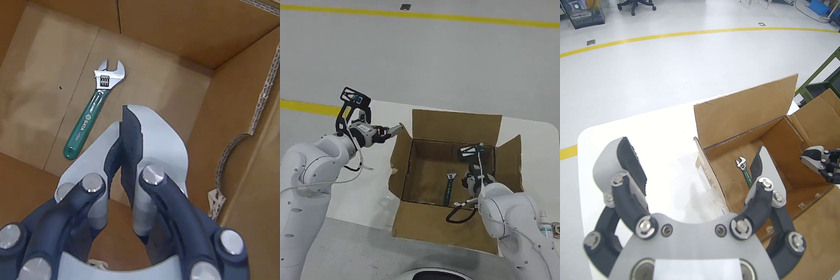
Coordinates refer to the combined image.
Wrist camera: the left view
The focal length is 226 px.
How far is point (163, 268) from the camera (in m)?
0.06
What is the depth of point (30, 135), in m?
0.32
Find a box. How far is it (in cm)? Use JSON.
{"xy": [162, 1], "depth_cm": 20.3}
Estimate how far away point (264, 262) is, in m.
0.13
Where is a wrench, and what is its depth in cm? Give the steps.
Position in the image: (94, 107)
Endpoints: (63, 151), (111, 71)
Size in the image = sqrt((111 - 63)**2 + (151 - 71)**2) = 93 px
Real size ~ 13.0 cm
Distance from the camera = focal length * real size / size in the image = 226 * 13.0 / 93 = 31.6 cm
